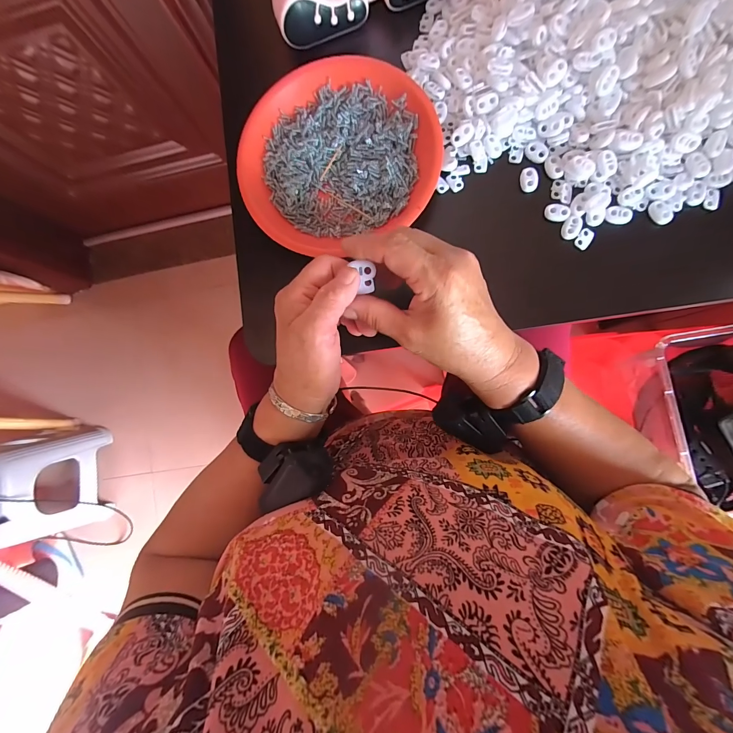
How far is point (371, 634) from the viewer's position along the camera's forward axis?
0.17 m

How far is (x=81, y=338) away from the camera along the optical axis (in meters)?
1.29

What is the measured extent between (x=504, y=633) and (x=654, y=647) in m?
0.06

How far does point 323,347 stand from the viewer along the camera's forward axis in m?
0.23

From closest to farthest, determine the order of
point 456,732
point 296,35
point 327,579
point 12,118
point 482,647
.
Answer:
point 456,732, point 482,647, point 327,579, point 296,35, point 12,118

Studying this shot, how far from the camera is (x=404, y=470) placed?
0.26 meters

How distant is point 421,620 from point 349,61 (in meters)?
0.46

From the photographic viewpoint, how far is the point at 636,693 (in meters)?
0.13

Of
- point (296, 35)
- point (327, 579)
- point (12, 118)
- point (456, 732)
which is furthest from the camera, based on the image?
point (12, 118)

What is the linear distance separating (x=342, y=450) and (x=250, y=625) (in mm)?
173

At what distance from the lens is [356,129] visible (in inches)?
13.07

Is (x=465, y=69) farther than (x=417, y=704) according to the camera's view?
Yes

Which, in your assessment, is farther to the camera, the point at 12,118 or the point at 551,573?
the point at 12,118

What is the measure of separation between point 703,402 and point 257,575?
703 millimetres

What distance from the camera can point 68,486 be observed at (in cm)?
121.5

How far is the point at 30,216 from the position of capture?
0.97 metres

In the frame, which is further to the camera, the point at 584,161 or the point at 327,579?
the point at 584,161

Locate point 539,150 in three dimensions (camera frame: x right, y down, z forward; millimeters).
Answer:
(164, -206, 315)

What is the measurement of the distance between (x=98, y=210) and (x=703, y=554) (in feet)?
4.96

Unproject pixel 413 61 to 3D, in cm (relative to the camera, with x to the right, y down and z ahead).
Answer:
(4.7, -30.5, 33.1)

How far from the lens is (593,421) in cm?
26.8

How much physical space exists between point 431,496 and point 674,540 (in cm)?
15.2

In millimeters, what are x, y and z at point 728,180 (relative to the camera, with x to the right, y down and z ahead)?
(322, -166, 295)
